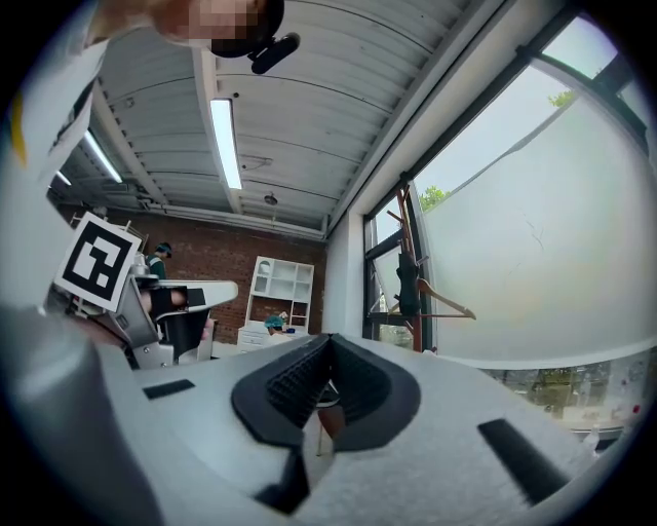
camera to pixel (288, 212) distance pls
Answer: Pixel (288, 212) sits about 110.4in away.
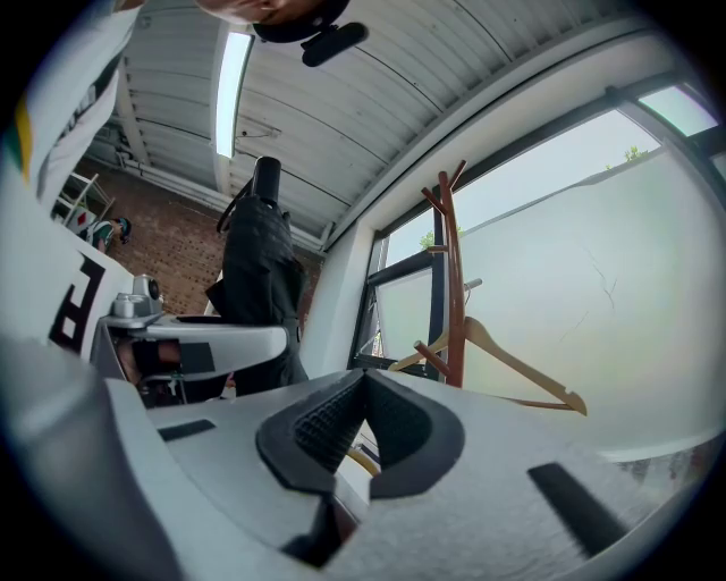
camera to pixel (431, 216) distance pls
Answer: Pixel (431, 216) sits about 56.9in away.
